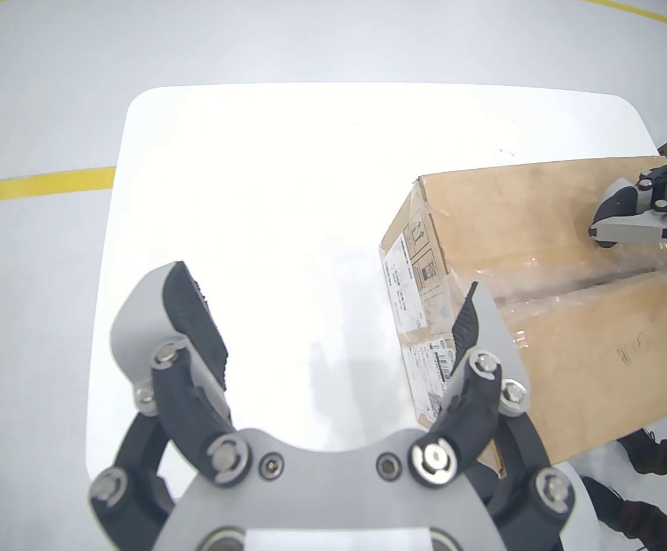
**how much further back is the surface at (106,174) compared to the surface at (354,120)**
approximately 58.9 cm

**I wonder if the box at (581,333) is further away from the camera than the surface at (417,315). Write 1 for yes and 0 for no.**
0

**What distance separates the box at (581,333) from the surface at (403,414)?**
approximately 21.3 cm

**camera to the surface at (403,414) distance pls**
approximately 34.2 cm

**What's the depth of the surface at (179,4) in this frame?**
approximately 131.4 cm

